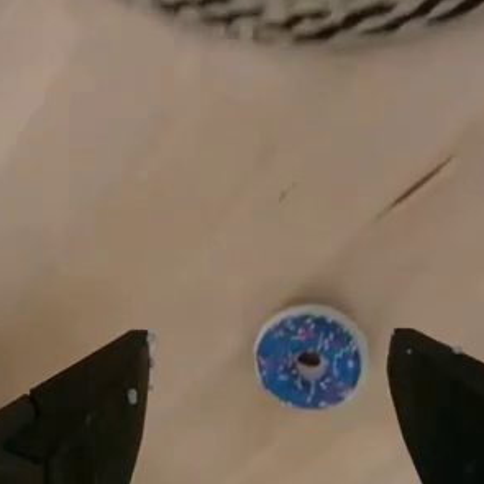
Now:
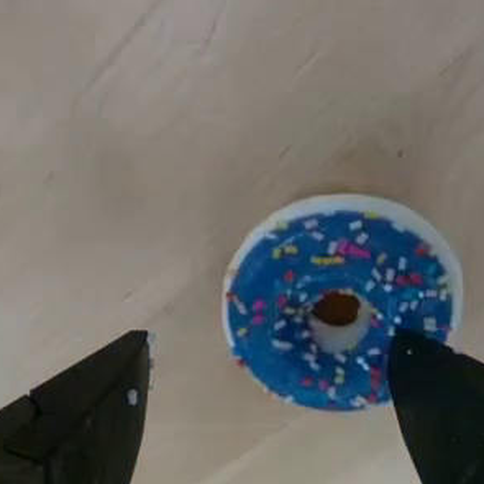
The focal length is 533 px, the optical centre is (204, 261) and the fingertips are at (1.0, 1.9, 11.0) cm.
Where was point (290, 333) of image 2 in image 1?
[286, 371]
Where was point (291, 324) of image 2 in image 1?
[286, 367]
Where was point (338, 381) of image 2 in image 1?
[312, 393]
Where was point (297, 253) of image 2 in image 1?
[283, 334]
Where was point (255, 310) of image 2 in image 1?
[268, 361]
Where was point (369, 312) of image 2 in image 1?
[325, 361]
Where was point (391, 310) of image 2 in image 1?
[334, 361]
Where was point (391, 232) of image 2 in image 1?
[325, 324]
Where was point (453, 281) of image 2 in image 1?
[362, 350]
